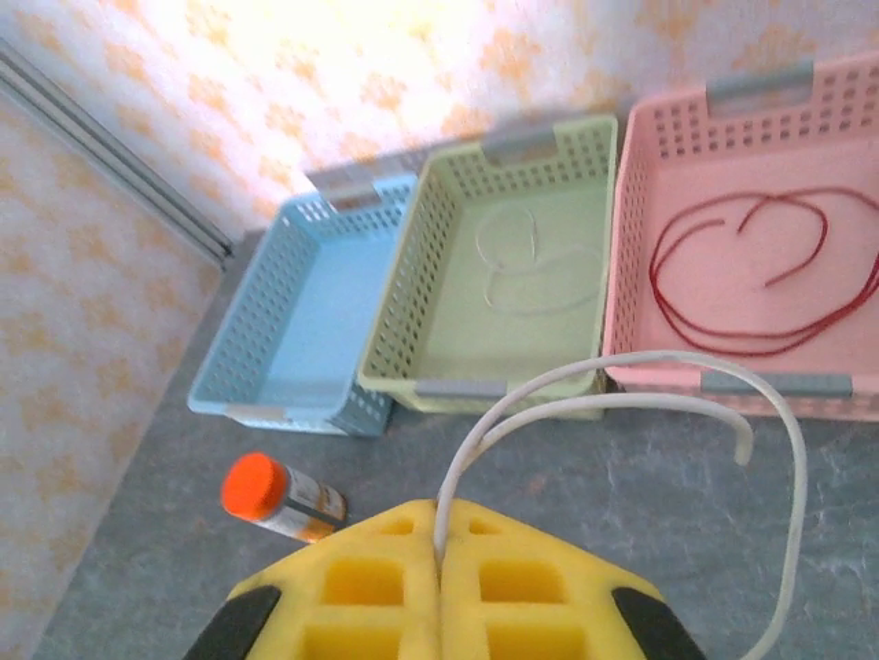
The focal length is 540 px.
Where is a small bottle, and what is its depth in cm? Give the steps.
Position in the image: (267, 494)
Edges: (270, 529), (298, 472)
Span in the image = sqrt((298 - 270)^2 + (529 - 472)^2) = 64 px
Physical span ≈ 5.0 cm
Depth = focal length * physical span / span in the image = 540 * 5.0 / 64 = 42.2 cm
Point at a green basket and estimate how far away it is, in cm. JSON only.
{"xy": [471, 322], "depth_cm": 55.6}
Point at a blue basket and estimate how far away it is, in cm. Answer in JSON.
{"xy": [279, 367], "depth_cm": 64.9}
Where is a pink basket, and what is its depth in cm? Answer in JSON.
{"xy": [694, 150], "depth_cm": 52.4}
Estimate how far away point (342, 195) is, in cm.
65.4
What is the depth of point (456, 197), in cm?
63.6
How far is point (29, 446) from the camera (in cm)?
65.8
